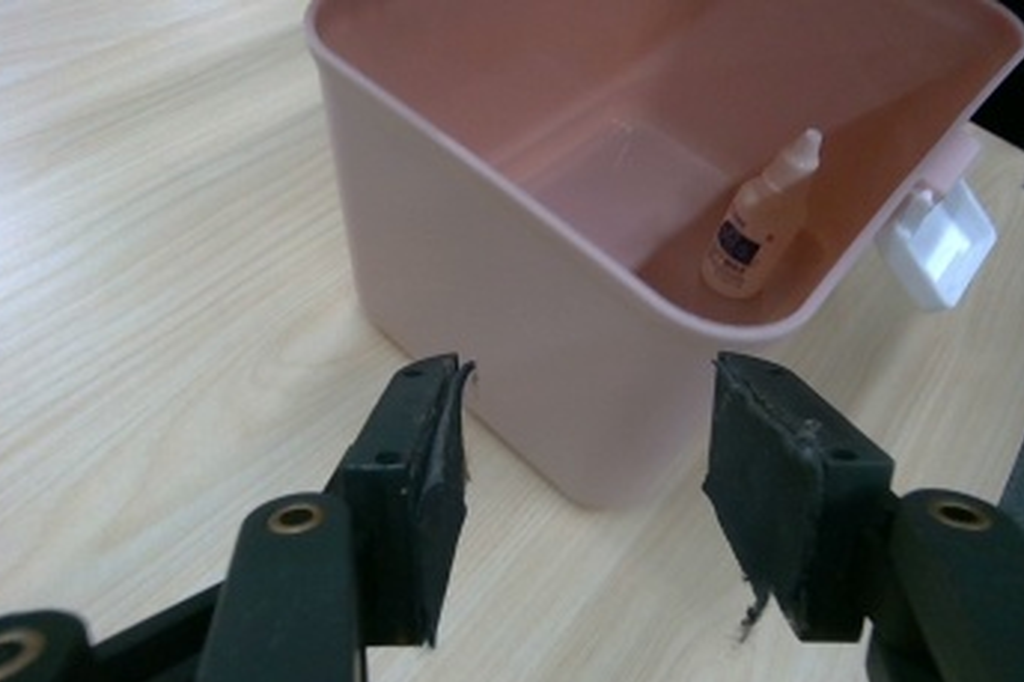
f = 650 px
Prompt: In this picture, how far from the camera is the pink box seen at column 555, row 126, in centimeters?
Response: Close to 33.5 cm.

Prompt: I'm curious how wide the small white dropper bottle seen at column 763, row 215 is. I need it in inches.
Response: Something like 1.1 in.

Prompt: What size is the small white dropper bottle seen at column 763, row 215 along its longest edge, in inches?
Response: It's 3.2 in long.

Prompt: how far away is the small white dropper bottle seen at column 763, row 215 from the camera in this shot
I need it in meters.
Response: It's about 0.271 m away.

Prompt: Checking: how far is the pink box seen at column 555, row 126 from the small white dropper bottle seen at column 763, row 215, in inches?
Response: Straight line: 4.9 in.

